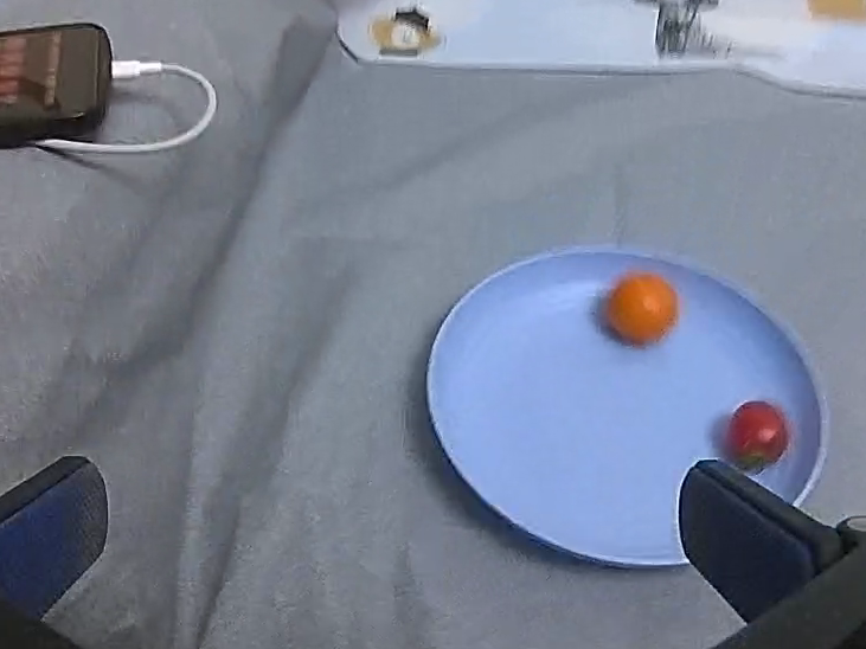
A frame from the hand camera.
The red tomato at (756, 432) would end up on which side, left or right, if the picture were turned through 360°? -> right
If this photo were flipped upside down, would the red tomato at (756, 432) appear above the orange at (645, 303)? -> yes
